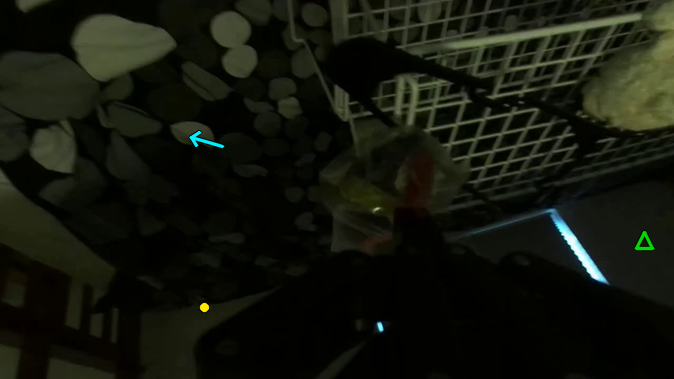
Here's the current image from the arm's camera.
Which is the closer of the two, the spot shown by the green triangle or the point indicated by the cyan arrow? the point indicated by the cyan arrow
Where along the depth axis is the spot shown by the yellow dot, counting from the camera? 1353mm
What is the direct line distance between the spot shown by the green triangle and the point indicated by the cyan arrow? 1505mm
